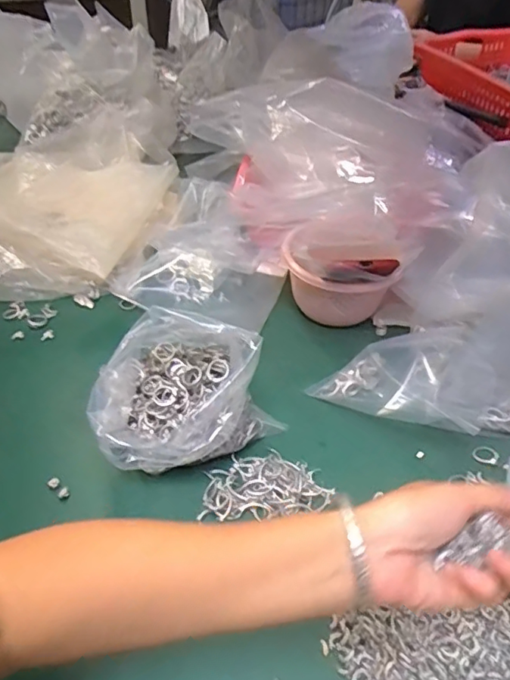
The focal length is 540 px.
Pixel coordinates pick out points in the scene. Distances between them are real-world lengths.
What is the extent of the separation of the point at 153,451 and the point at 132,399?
0.08m

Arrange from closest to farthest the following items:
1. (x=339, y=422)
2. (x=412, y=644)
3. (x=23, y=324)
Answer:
1. (x=412, y=644)
2. (x=339, y=422)
3. (x=23, y=324)

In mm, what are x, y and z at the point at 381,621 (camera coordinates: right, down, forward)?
(97, 214, 412)

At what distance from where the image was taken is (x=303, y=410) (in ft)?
1.91

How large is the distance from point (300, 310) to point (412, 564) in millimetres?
437

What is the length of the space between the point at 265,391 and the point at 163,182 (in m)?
0.41

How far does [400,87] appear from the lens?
1.03m

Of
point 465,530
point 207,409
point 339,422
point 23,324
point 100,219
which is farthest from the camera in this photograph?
point 100,219

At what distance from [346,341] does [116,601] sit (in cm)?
44.7

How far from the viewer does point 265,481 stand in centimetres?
50.2

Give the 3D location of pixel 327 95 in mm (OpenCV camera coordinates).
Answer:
(101, -341, 753)

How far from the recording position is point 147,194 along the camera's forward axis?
0.82 m

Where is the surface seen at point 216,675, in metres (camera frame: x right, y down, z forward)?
(-0.027, 0.240, 0.387)

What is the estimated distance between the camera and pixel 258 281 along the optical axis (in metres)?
0.73

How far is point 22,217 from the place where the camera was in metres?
0.72

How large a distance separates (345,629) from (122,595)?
0.676 feet

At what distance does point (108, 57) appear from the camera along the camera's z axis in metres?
1.04

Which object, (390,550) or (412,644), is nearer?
(390,550)

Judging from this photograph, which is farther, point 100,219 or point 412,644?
point 100,219

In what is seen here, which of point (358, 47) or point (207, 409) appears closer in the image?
point (207, 409)

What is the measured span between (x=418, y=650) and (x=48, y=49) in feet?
3.88

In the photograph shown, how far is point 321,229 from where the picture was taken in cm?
68.7

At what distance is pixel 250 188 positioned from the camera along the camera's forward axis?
2.344 ft
